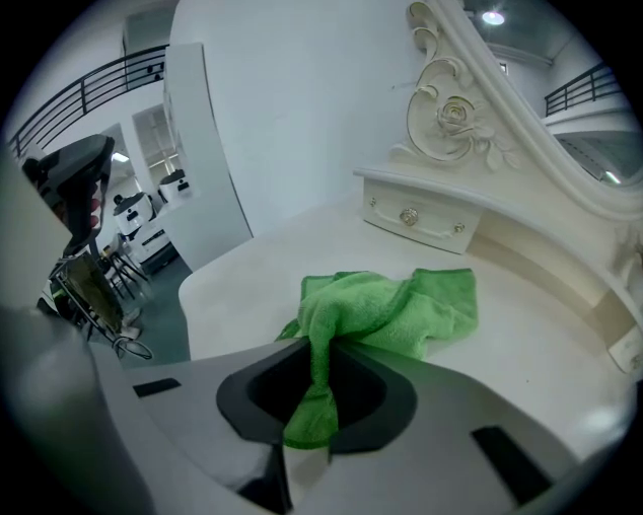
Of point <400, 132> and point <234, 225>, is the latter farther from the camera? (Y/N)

Y

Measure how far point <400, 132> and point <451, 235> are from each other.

244mm

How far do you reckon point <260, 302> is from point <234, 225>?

1207mm

